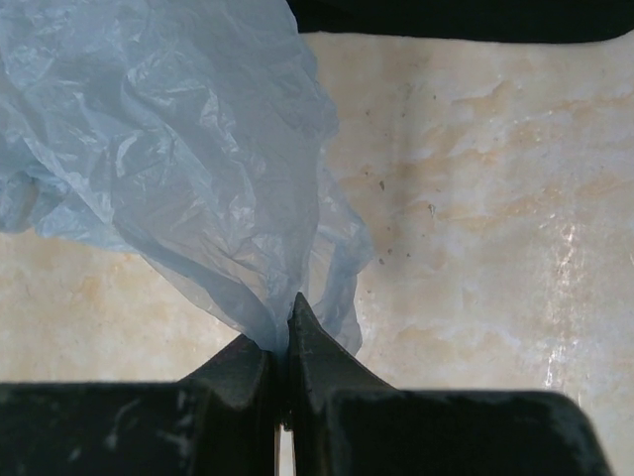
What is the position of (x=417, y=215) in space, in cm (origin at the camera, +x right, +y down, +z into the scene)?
(5.4, -1.2, 23.6)

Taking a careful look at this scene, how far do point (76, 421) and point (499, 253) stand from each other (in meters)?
0.22

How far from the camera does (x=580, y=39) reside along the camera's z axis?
0.20 metres

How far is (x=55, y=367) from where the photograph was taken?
328mm

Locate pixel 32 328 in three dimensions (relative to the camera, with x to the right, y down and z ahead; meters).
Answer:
(-0.231, 0.073, 0.334)

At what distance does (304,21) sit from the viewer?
24.3cm

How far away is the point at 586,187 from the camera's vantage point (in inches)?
8.28

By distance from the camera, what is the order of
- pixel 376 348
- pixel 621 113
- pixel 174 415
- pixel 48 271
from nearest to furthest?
1. pixel 174 415
2. pixel 621 113
3. pixel 376 348
4. pixel 48 271

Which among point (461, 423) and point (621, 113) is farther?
point (621, 113)

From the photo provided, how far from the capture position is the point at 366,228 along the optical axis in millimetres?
240

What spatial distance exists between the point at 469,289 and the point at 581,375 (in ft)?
0.22

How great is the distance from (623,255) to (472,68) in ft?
0.38

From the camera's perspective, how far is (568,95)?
21.0 centimetres

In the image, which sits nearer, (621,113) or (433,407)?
(433,407)

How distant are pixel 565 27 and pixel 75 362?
37.8 centimetres

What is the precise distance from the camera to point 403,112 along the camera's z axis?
0.23m

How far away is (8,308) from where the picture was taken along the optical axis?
1.119ft

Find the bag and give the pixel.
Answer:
[164,149]
